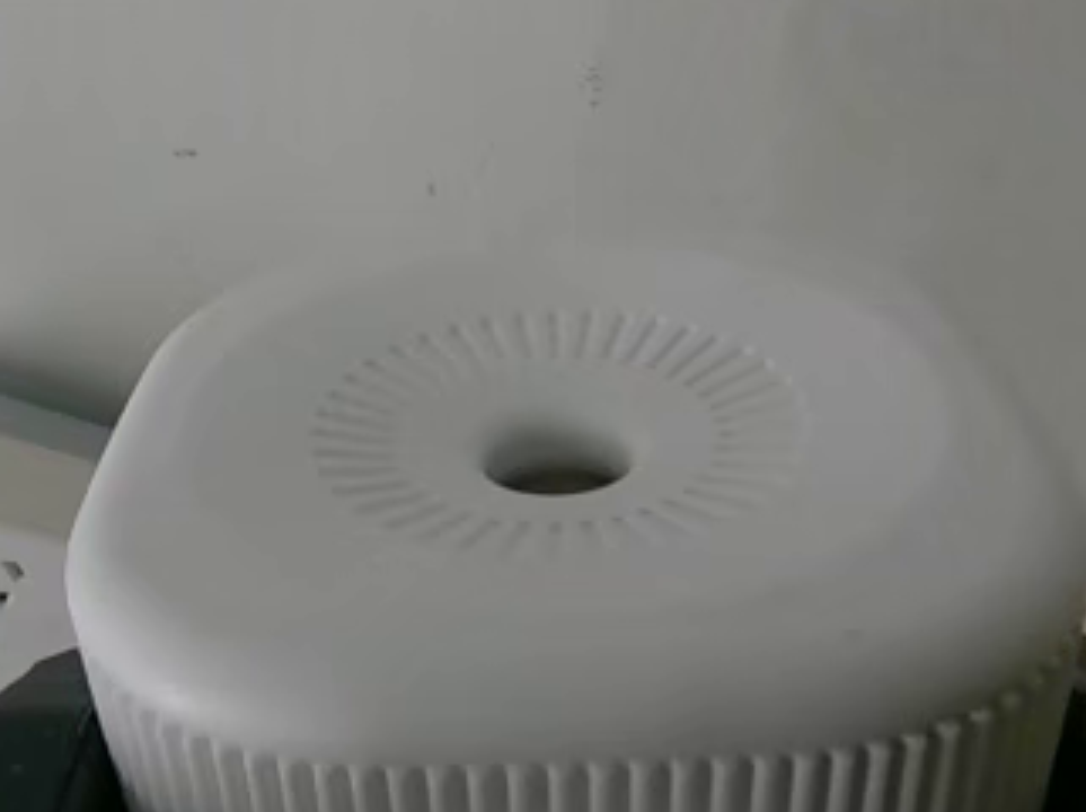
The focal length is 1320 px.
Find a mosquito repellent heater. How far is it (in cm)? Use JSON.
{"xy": [576, 729], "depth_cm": 6.1}
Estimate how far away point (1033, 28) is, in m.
0.20
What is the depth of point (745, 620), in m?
0.06
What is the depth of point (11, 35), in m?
0.22
